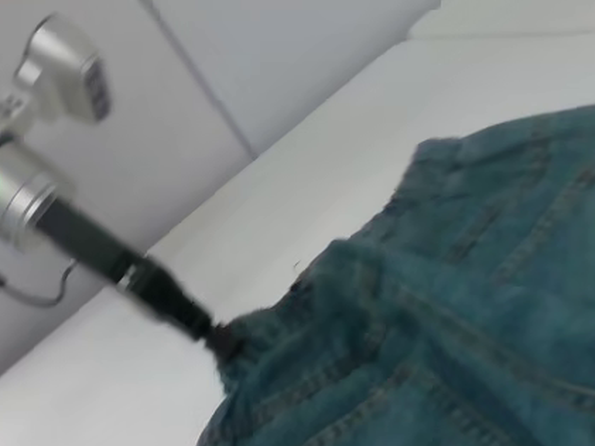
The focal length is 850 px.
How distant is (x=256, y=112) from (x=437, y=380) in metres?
0.483

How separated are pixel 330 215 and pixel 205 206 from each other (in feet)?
0.733

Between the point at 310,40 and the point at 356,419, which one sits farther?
the point at 310,40

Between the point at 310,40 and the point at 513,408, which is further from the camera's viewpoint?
the point at 310,40

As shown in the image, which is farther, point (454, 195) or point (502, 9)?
point (502, 9)

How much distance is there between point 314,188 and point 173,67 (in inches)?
7.58

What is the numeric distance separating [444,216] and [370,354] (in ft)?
0.400

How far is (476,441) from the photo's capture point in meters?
0.400

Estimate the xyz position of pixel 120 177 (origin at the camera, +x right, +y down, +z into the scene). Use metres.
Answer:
(-0.172, -0.045, 0.831)

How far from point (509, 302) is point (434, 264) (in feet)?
0.249

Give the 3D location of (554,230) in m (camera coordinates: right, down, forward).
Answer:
(0.146, 0.005, 0.493)

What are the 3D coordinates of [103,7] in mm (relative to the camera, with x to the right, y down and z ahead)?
(-173, -192, 771)

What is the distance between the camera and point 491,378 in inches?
16.48

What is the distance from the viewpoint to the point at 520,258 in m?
0.491

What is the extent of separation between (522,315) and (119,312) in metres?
0.452

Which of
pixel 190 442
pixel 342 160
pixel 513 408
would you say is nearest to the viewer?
pixel 513 408

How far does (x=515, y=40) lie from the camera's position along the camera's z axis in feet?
2.447

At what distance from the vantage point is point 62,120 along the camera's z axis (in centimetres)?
78.6

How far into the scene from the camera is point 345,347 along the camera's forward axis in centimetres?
51.8

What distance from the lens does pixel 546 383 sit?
1.287 feet

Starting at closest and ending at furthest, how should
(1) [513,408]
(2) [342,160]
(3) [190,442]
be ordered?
1. (1) [513,408]
2. (3) [190,442]
3. (2) [342,160]

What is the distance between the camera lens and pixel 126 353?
70.1 centimetres

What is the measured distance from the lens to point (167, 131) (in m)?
0.838
